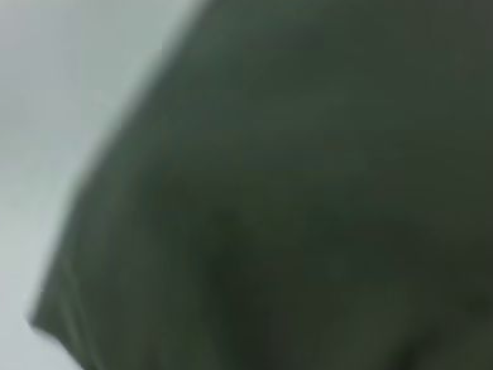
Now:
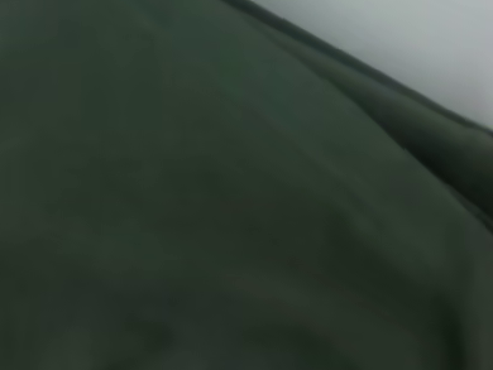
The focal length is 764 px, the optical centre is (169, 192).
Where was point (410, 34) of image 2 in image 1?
out of view
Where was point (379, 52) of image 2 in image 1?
out of view
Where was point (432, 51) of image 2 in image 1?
out of view
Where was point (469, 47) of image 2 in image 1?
out of view
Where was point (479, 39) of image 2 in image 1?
out of view
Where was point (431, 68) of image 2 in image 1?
out of view
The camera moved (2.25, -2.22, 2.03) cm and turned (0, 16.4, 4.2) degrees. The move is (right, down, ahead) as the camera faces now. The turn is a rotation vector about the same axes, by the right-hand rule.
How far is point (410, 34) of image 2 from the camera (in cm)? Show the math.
Same point in image 1: out of view, so can't triangulate
Depth ≈ 25.7 cm
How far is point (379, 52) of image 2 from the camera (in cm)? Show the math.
Same point in image 1: out of view, so can't triangulate
Depth ≈ 26.0 cm
